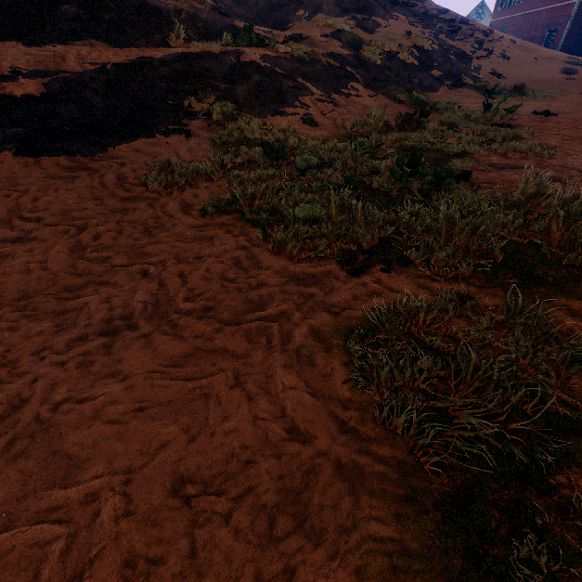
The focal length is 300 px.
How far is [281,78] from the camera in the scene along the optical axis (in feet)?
25.3

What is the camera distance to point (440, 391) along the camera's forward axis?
5.37 feet

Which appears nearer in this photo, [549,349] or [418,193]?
[549,349]

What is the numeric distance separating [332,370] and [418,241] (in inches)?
68.6

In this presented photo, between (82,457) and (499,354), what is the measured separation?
2.33 metres

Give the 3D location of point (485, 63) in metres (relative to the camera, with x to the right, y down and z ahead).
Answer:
(10.44, -12.24, 16.04)

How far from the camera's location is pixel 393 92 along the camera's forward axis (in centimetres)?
1045

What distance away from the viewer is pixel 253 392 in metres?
1.67

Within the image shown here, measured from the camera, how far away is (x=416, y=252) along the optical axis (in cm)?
268

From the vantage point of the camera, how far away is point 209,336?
2.01 metres

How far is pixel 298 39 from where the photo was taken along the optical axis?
11.1 meters

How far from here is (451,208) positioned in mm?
2797

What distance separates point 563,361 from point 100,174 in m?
5.70

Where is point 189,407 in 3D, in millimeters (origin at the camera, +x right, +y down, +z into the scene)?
(-553, 639, 1619)

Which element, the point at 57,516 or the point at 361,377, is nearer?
the point at 57,516

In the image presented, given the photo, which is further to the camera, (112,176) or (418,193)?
(112,176)

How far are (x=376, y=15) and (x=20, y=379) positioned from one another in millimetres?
22245

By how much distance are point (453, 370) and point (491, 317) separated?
60 centimetres

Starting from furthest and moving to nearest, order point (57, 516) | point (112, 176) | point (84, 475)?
point (112, 176) → point (84, 475) → point (57, 516)

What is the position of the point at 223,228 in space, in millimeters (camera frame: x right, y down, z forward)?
(-768, -701, 3348)

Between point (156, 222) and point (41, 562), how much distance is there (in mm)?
3100

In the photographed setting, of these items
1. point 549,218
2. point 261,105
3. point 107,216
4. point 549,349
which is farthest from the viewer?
point 261,105

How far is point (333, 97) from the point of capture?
8.47 meters
